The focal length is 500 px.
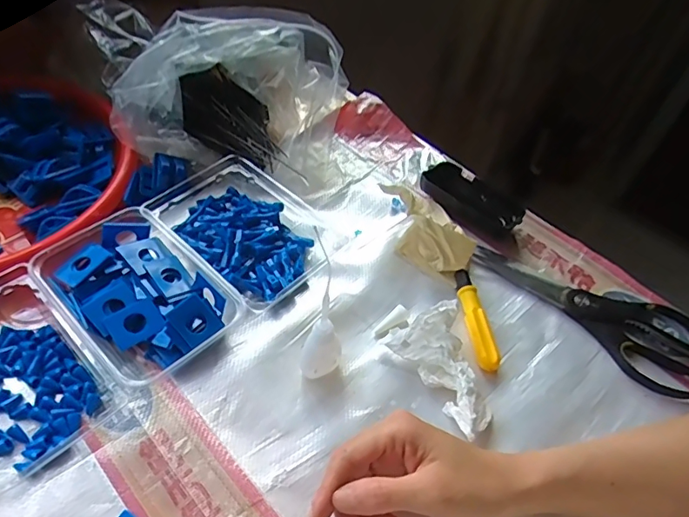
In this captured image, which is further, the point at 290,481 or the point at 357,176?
the point at 357,176

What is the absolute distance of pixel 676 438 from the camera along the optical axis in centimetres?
34.6

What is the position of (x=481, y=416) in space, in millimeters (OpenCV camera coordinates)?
(107, 124, 383)

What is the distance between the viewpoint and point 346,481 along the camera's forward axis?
11.57 inches

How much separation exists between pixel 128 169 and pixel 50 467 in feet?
0.957

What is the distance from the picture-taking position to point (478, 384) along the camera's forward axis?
0.409 m

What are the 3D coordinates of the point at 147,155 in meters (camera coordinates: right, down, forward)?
(-0.212, -0.110, 0.537)

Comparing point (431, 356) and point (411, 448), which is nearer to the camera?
point (411, 448)

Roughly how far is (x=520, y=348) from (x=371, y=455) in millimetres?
199

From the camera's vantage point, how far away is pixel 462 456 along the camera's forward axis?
30.4cm

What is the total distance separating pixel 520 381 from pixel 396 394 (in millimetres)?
108

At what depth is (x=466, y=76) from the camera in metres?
1.509

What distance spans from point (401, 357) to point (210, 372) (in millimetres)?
158

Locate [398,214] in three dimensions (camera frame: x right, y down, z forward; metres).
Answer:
(0.057, -0.046, 0.542)

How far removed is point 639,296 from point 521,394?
18.1 centimetres

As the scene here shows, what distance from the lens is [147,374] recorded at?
1.296ft

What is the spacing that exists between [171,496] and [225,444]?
50mm

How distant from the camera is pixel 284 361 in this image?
0.411 m

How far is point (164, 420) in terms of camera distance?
0.369m

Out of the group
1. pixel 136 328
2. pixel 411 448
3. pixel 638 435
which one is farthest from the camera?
pixel 136 328

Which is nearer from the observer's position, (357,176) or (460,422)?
(460,422)

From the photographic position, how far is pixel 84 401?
36.9cm

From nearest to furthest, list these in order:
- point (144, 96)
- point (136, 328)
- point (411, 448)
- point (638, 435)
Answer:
point (411, 448) < point (638, 435) < point (136, 328) < point (144, 96)
